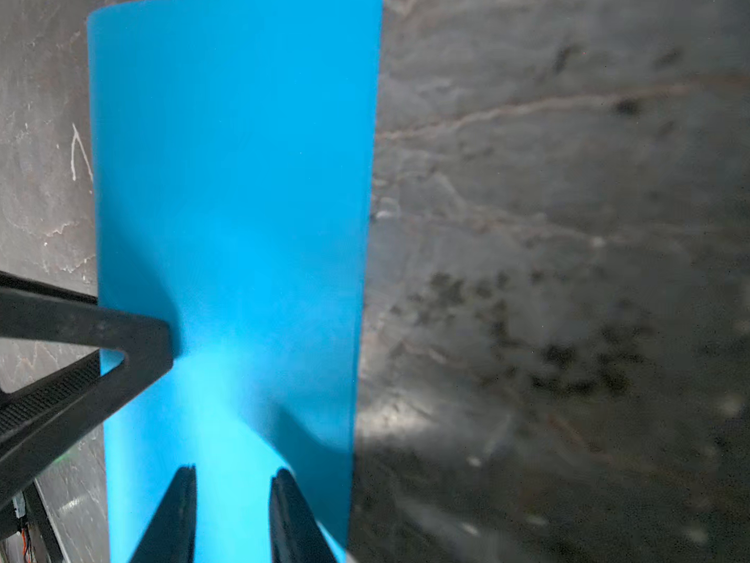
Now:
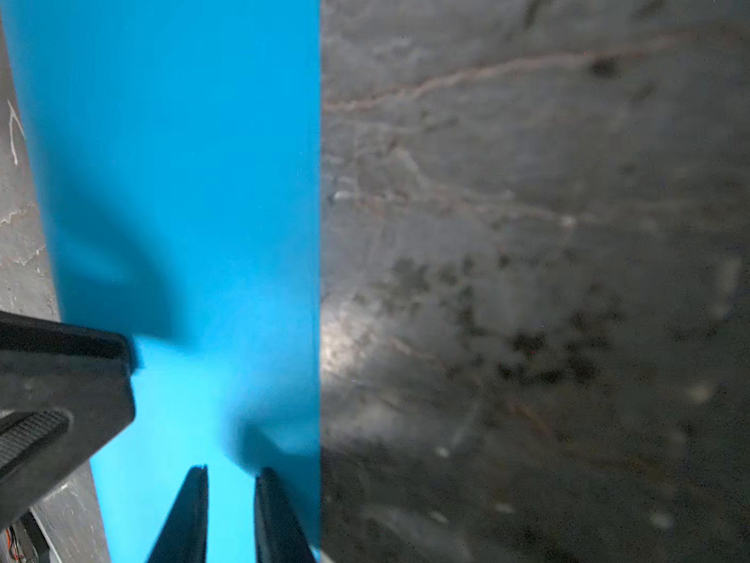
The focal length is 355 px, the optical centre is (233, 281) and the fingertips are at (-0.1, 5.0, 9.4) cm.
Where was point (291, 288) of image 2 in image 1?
[330, 298]
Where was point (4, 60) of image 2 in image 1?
[76, 88]
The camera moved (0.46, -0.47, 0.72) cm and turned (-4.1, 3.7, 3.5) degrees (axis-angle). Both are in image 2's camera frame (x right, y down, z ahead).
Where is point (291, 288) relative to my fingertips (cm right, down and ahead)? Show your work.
In image 1: (330, 298)
Lens distortion: small
Corrected for the turn = (330, 298) rotated by (4.1, -3.7, -3.5) degrees = (306, 267)
Parallax in y = 267 - 288 = -21 px
Pixels from centre = 267 - 281 = -14 px
Depth = (focal length × move down - pixels from centre × move ahead) / parallax = (355 × (-0.47) - (-14) × 0.72) / (-21) = (-166.85 - (-10.08)) / (-21) = -156.77 / (-21) = 7.5 cm
Right of the camera = (x - centre x) × depth / focal length = (291 - 233) × 7.5 / 355 = 1.2 cm
Down from the camera = (y - centre y) × depth / focal length = (288 - 281) × 7.5 / 355 = 0.1 cm
Offset = (right, down, depth) - fingertips = (1.2, 0.1, 7.5) - (-0.1, 5.0, 9.4) = (1.3, -4.9, -1.9) cm
Would closing now pinch that exact spot? no
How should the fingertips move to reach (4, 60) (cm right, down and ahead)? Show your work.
In image 1: (76, 88)
Lens distortion: small
Corrected for the turn = (76, 88) rotated by (4.1, -3.7, -3.5) degrees = (27, 58)
Parallax in x = 27 - 4 = 23 px
Pixels from centre = 27 - 233 = -206 px
Depth = (focal length × move right - pixels from centre × move ahead) / parallax = (355 × 0.46 - (-206) × 0.72) / 23 = (163.3 - (-148.32)) / 23 = 311.62 / 23 = 13.5 cm
Right of the camera ≈ -8.7 cm
Down from the camera ≈ -7.9 cm
Offset = (right, down, depth) - fingertips = (-8.7, -7.9, 13.5) - (-0.1, 5.0, 9.4) = (-8.6, -12.9, 4.1) cm
Would closing now pinch that exact spot? no
